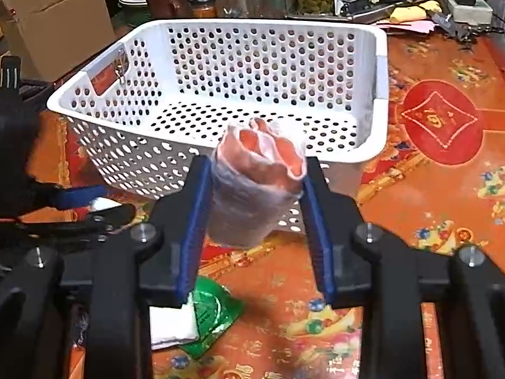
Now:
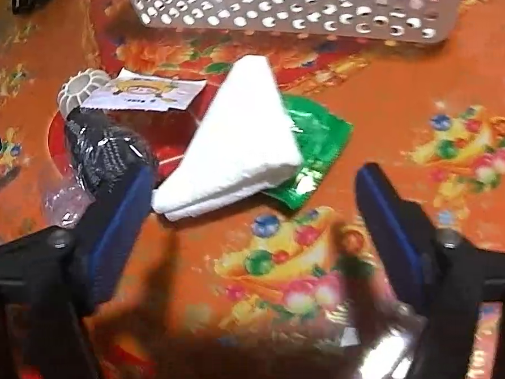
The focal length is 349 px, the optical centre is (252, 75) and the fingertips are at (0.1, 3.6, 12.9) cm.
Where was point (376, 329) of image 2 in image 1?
out of view
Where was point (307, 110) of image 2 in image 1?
[212, 292]
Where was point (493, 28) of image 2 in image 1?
[397, 211]
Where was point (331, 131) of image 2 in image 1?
[227, 310]
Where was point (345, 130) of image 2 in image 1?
[238, 308]
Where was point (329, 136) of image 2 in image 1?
[226, 313]
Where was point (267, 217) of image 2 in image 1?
[181, 357]
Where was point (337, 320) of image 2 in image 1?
out of view
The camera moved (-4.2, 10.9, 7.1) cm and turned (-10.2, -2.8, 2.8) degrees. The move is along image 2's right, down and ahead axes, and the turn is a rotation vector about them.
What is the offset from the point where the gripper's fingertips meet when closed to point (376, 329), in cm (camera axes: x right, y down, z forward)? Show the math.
In image 1: out of view, so can't triangulate
Depth by eye ≈ 11.2 cm
Right of the camera ≈ 5.2 cm
Down from the camera ≈ 10.8 cm
Offset = (right, down, depth) - fingertips = (5.2, 10.8, 11.2) - (0.1, 3.6, 12.9) = (5.1, 7.2, -1.7) cm
Would closing now pinch that exact spot? no
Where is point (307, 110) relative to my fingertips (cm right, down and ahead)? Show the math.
In image 1: (212, 292)
Lens distortion: too large to triangulate
Depth by eye ≈ 19.2 cm
Right of the camera = (x - centre x) * depth / focal length = (307 - 252) * 19.2 / 349 = 3.0 cm
Down from the camera = (y - centre y) * depth / focal length = (110 - 75) * 19.2 / 349 = 1.9 cm
Offset = (right, down, depth) - fingertips = (3.0, 1.9, 19.2) - (0.1, 3.6, 12.9) = (2.9, -1.7, 6.3) cm
Would closing now pinch that exact spot? no
